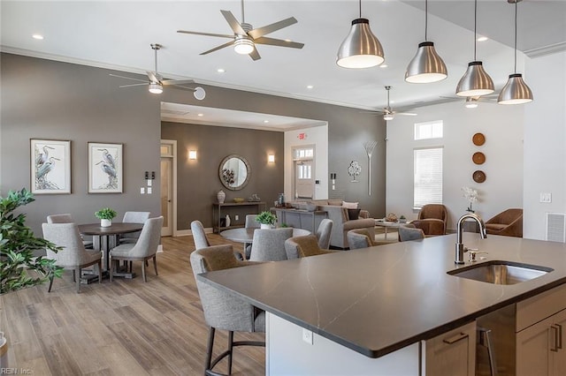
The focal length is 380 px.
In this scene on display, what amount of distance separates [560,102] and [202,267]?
14.4ft

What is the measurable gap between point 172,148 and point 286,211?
3.31 metres

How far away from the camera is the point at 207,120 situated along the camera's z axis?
9617mm

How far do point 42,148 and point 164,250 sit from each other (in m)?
2.86

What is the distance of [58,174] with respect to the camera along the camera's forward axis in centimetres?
605

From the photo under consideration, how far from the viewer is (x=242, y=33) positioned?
11.8 ft

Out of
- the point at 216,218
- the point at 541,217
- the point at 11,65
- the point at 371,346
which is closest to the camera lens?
the point at 371,346

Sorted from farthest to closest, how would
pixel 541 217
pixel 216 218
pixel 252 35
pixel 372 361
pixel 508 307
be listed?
pixel 216 218 → pixel 541 217 → pixel 252 35 → pixel 508 307 → pixel 372 361

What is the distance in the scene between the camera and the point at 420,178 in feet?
32.7

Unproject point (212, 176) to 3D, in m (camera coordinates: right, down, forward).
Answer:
(-1.87, -0.32, 10.00)

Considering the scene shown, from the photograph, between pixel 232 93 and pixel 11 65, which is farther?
pixel 232 93

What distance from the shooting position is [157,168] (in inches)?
277

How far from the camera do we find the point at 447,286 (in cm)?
174

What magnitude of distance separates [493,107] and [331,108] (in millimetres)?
3706

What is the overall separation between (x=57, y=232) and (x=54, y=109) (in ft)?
8.10

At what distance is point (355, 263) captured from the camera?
2.26 metres

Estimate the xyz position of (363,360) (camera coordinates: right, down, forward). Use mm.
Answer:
(291, 621, 1352)

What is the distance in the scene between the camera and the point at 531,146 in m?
4.52

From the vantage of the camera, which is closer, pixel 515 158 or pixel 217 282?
pixel 217 282

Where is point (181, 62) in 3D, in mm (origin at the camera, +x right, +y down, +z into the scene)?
(-1704, -2120, 6328)

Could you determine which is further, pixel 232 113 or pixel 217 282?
pixel 232 113

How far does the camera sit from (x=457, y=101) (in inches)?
354

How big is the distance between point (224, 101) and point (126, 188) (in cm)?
263
